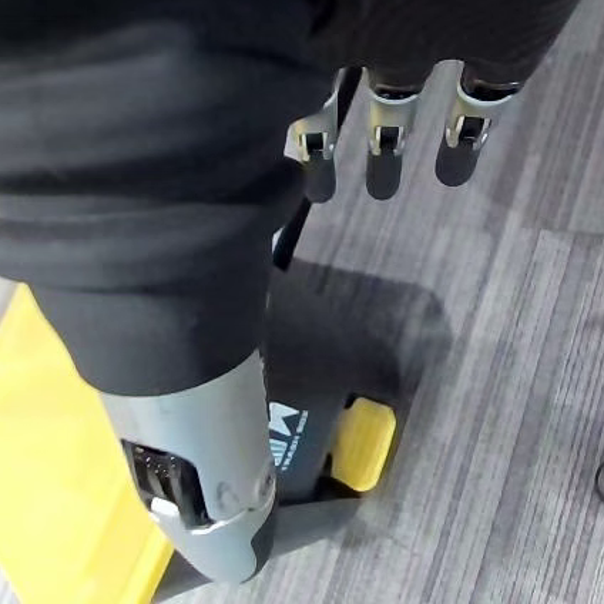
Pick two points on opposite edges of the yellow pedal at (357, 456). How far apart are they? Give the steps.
Actual size ≈ 12.1 cm
Opposite edges: (348, 486), (375, 403)
Apparent size = √((375 - 348)² + (486 - 403)²) = 87 px
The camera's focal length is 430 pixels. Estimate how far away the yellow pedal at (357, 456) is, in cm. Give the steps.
Distance from the camera = focal length × actual size / apparent size = 430 × 12.1 / 87 = 59.8 cm
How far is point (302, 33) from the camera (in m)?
0.054
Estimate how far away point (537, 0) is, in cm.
6.5
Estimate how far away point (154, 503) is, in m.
0.069
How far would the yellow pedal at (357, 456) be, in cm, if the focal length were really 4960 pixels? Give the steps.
Distance from the camera = focal length × actual size / apparent size = 4960 × 12.1 / 87 = 689.8 cm
